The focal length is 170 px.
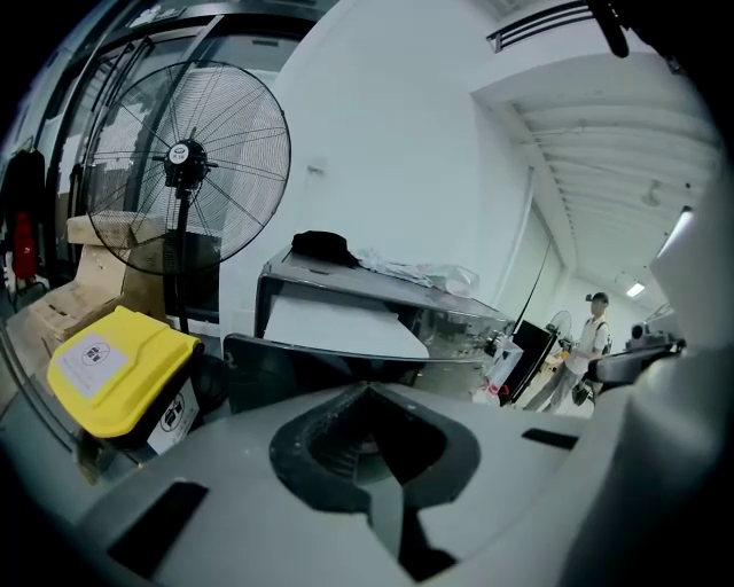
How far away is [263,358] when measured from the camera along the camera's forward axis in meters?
0.104

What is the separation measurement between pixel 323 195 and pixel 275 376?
0.918 metres

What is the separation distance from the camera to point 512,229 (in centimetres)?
143.7

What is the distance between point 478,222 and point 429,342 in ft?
4.767

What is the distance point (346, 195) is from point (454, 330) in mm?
863

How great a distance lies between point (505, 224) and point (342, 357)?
201.5cm

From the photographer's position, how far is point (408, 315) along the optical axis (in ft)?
0.786

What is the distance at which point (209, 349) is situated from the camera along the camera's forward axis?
910mm

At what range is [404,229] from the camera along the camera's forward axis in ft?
3.367

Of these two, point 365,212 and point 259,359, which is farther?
point 365,212

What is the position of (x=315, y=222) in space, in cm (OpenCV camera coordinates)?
(-26.1, -38.2, 84.2)

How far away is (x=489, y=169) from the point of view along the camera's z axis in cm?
108.2

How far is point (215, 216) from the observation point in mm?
531

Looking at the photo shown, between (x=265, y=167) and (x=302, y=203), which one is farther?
(x=302, y=203)

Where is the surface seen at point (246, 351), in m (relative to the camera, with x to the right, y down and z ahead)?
(-0.082, 0.038, 0.101)

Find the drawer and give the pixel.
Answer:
(334, 326)

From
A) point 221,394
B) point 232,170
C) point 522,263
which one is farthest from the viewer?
point 522,263

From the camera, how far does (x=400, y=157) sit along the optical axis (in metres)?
0.852
